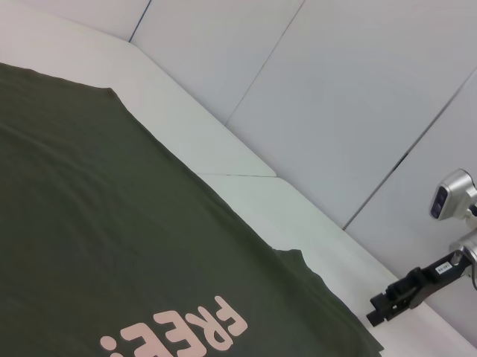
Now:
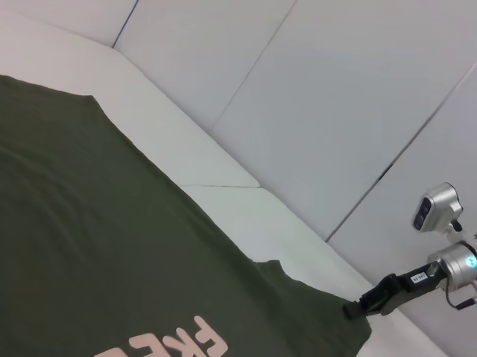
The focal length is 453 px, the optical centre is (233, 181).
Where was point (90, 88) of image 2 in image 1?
[108, 80]
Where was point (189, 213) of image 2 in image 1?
[207, 200]
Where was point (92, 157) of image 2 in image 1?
[112, 146]
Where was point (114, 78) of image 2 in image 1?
[131, 72]
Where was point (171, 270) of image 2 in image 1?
[191, 253]
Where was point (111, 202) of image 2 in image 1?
[132, 189]
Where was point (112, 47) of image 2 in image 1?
[129, 41]
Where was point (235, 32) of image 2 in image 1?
[249, 23]
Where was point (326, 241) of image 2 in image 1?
[344, 229]
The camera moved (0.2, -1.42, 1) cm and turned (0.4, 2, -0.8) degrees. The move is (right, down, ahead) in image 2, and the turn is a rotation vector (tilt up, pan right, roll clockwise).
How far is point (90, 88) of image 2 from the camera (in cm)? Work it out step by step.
In image 1: (108, 80)
Lens distortion: small
Without the rotation = (108, 80) rotated by (-0.4, -2, 0.8) degrees = (92, 80)
Disparity in y = 80 − 88 = -8 px, too small to triangulate
Estimated depth ≈ 86.0 cm
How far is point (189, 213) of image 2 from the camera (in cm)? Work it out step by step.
In image 1: (207, 200)
Lens distortion: small
Without the rotation = (207, 200) rotated by (-0.4, -2, 0.8) degrees = (191, 203)
Disparity in y = 203 − 213 = -10 px
Pixels from centre = 203 − 181 = 22 px
Depth = (focal length × move down − pixels from centre × move ahead) / disparity = (453 × (-1.42) − 22 × 1) / (-10) = (-643.26 − 22) / (-10) = -665.26 / (-10) = 66.5 cm
